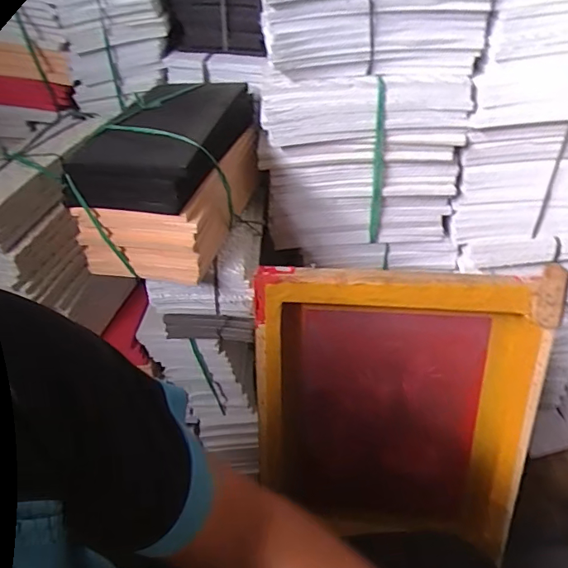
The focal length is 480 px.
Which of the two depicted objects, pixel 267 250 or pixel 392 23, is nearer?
pixel 392 23

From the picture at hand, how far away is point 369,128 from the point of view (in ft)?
2.198

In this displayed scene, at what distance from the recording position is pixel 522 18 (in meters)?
0.609

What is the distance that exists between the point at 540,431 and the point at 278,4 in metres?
0.945

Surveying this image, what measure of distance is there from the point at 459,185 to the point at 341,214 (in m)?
0.185

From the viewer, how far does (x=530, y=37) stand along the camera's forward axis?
2.031ft

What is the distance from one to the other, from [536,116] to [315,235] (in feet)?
1.166

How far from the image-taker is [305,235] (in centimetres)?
77.8

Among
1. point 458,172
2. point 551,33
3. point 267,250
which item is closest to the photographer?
point 551,33

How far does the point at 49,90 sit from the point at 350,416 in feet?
2.242

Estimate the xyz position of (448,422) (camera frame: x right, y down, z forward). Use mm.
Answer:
(233, 197, 676)

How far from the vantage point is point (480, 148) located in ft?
2.268

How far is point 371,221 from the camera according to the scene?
30.13 inches

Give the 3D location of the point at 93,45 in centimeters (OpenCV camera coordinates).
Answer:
(-28.3, -35.5, 71.1)

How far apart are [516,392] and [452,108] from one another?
39.3 centimetres

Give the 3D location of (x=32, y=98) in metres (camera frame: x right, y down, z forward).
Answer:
(-0.391, -0.289, 0.744)

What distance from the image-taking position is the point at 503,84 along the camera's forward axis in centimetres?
64.6

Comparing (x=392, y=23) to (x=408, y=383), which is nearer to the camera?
(x=392, y=23)

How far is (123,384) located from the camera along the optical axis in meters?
0.335

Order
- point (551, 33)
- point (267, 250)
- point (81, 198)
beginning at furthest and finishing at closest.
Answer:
point (267, 250) → point (551, 33) → point (81, 198)

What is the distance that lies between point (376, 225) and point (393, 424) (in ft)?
1.014

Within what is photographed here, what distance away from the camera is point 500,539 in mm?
675

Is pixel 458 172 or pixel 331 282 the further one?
pixel 458 172
